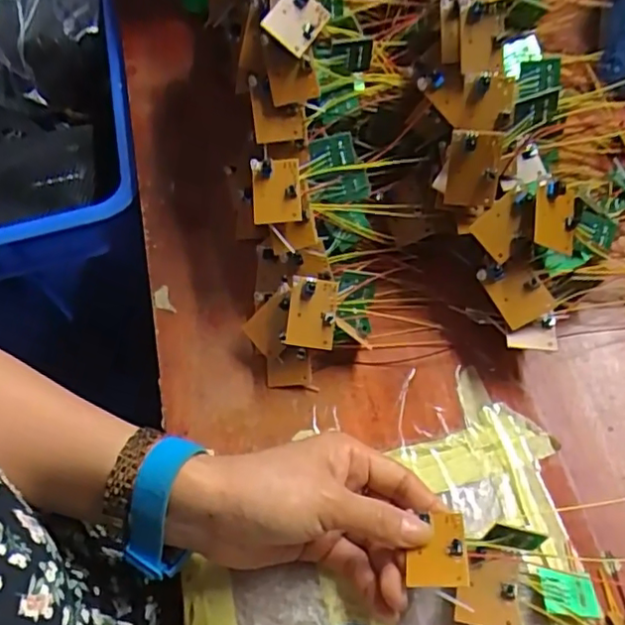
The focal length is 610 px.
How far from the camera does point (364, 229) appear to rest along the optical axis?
0.44 meters

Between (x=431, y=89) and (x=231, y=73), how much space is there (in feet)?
0.63

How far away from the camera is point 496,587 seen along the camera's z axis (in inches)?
12.42

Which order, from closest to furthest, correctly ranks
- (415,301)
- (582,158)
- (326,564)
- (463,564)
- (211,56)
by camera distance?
1. (463,564)
2. (326,564)
3. (415,301)
4. (582,158)
5. (211,56)

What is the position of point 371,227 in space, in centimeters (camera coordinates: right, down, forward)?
(4.3, -6.2, 44.4)

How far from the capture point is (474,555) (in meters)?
0.32

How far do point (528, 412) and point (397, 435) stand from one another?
0.09m

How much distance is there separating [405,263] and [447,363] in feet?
0.28

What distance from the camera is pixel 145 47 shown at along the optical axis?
686 mm

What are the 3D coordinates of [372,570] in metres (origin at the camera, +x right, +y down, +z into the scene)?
(0.032, 0.138, 0.325)

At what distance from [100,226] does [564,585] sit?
1.552ft

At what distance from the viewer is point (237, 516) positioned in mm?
292

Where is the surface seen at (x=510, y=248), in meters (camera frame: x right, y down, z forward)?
(0.129, -0.042, 0.394)

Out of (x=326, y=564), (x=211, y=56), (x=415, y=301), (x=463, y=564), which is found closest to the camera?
(x=463, y=564)

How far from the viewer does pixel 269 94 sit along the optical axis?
41.6cm

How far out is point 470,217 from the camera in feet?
1.32

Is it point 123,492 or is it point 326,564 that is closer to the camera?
point 123,492

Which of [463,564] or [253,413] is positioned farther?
[253,413]

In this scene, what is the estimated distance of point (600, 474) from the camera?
365mm

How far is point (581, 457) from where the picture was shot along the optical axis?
37.2 cm

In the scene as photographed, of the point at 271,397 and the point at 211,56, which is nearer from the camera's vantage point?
the point at 271,397

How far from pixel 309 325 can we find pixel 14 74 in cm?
57.2
